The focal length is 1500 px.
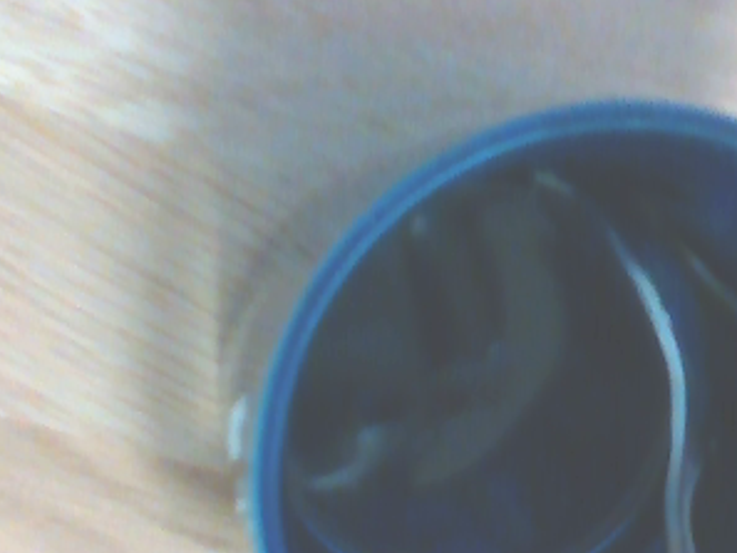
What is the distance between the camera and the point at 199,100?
24.9cm

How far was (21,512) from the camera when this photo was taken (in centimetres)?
25.0

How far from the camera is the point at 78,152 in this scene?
0.808ft

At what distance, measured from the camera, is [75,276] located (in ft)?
0.813

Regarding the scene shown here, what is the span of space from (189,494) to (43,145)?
62 millimetres

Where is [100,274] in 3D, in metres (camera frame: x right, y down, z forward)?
(-0.044, 0.000, 0.248)

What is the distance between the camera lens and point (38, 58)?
0.244 m

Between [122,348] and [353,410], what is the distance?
48mm

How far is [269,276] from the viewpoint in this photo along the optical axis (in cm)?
25.2

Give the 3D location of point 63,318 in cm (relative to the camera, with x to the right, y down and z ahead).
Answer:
(-4.9, 0.7, 24.8)

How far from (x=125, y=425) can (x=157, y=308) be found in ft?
0.066

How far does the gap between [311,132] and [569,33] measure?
0.156 ft

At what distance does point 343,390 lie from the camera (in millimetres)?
222

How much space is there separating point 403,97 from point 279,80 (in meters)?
0.021

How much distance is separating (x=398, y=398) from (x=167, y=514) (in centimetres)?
5.3

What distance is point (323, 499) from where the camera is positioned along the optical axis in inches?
8.62

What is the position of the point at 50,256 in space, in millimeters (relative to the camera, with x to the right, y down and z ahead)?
(-51, -3, 247)

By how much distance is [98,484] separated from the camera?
251 millimetres
